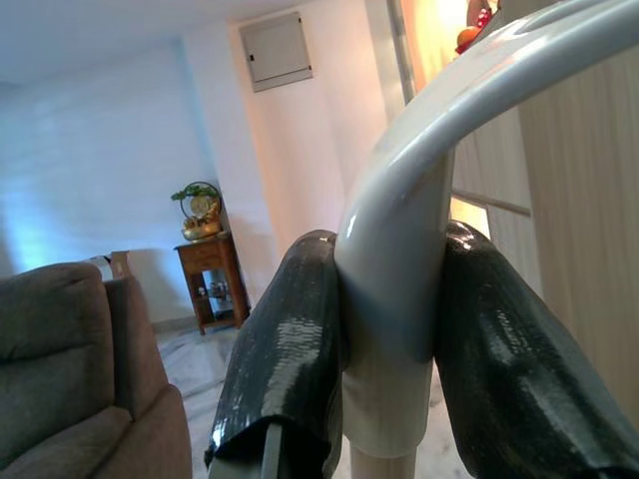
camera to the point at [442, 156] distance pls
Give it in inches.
2.3 inches

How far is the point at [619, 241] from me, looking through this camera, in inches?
37.6 inches

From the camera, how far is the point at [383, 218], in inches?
2.6 inches

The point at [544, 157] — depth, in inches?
36.8 inches

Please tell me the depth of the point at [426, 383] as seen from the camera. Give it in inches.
3.5 inches

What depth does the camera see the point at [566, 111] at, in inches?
35.9 inches

